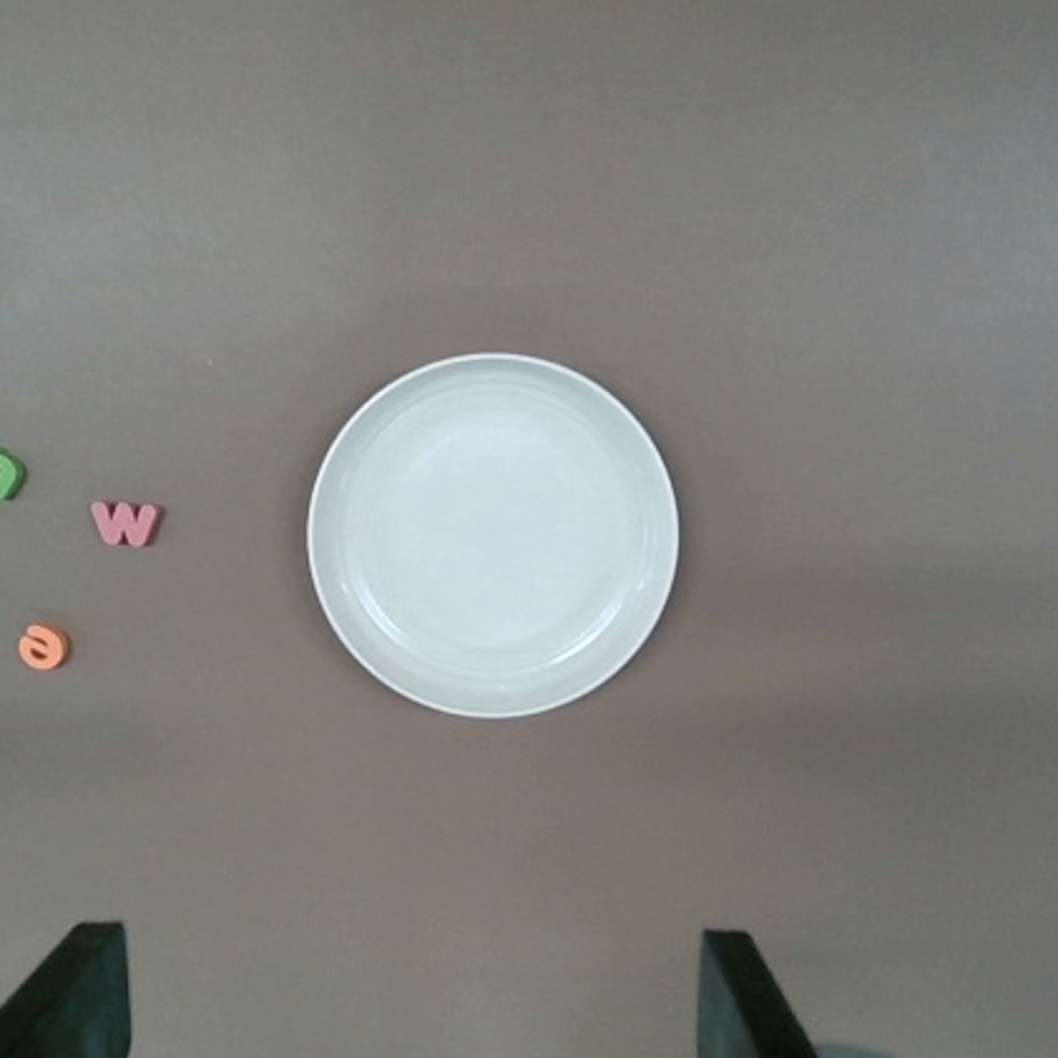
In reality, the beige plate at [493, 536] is 7.9 in wide.
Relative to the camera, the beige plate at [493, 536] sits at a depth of 21.4 in.
